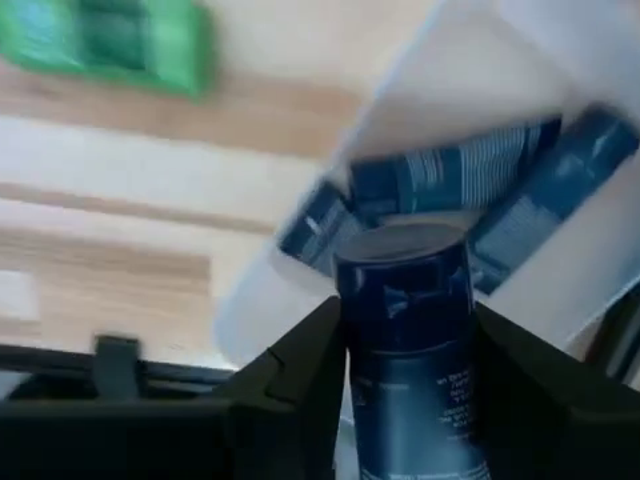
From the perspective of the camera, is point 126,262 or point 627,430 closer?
point 627,430

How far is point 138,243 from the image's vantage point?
0.239m

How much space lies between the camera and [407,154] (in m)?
0.201

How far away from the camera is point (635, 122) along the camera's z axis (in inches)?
7.34

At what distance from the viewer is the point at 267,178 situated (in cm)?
21.6

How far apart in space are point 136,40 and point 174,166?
0.204 feet

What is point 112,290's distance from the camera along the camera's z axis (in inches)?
9.96

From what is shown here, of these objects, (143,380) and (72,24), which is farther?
(143,380)

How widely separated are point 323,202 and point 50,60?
0.404 feet

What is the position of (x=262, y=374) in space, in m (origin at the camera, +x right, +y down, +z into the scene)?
(-0.009, 0.020, 0.067)

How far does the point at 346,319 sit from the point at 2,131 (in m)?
0.215

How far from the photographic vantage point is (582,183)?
0.178 metres

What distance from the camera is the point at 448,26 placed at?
0.586ft

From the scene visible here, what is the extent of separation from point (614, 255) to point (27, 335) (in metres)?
0.339

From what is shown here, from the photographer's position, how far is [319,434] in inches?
2.68

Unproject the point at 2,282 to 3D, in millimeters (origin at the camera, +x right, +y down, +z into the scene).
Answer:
(-177, 24, 258)

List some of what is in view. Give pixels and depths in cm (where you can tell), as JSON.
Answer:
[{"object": "clear tray", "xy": [542, 80]}, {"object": "dark navy packet", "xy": [404, 339], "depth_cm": 7.9}]
